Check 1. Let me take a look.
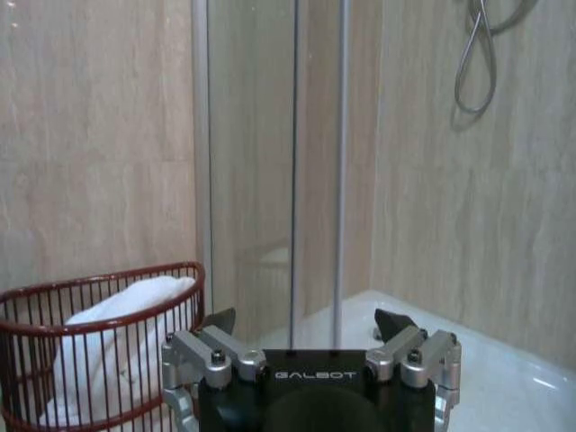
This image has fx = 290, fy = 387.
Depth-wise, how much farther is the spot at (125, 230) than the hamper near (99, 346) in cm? 21.7 centimeters farther.
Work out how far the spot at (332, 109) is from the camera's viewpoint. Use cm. I'd say 50.4 centimeters.
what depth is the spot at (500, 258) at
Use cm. 100.3 centimeters, roughly.
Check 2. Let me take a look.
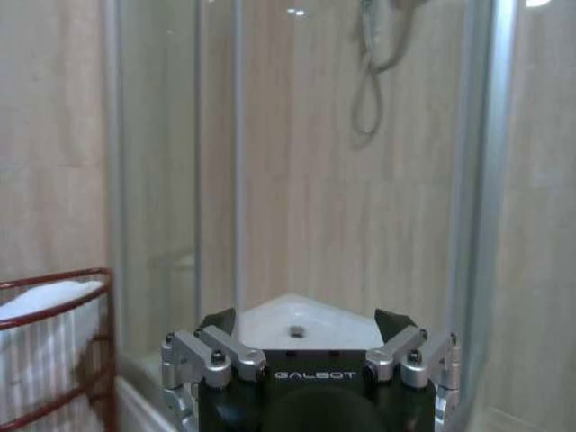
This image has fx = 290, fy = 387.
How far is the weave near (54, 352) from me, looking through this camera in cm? 57.2 centimeters or so.
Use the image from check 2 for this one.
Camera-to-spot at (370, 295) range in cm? The spot at (370, 295) sits about 126.8 centimeters away.
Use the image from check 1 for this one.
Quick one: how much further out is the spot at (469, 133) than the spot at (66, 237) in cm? By about 40.8 centimeters.
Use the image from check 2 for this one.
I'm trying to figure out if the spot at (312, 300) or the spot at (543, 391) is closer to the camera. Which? The spot at (543, 391) is closer.
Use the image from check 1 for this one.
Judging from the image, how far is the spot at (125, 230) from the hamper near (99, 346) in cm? My estimate is 27.1 centimeters.
